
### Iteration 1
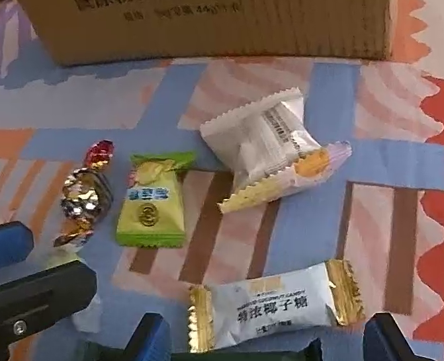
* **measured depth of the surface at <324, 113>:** 185 millimeters
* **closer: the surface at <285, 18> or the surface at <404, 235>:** the surface at <404, 235>

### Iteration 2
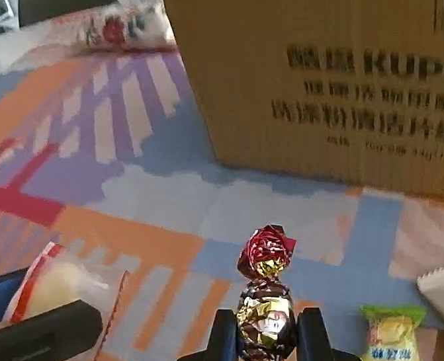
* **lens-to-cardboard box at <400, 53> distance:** 162 millimeters
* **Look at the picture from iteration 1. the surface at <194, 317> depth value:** 132 millimeters
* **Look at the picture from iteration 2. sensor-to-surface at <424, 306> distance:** 169 millimeters
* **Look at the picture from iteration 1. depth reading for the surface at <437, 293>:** 121 millimeters
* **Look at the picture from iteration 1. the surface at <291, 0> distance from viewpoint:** 184 millimeters
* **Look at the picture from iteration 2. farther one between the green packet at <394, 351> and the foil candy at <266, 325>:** the green packet
